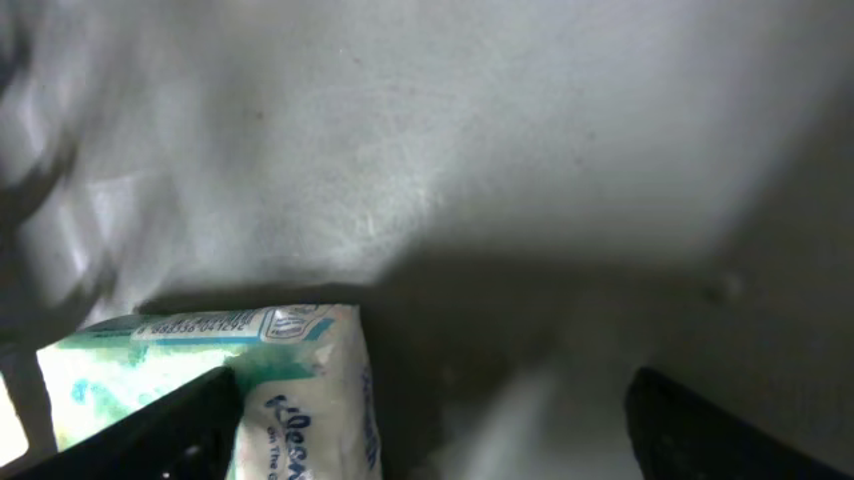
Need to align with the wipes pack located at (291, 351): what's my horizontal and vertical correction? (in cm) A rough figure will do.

3 centimeters left, 1 centimeter up

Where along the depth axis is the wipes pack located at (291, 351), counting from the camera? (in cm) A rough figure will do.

9 centimeters

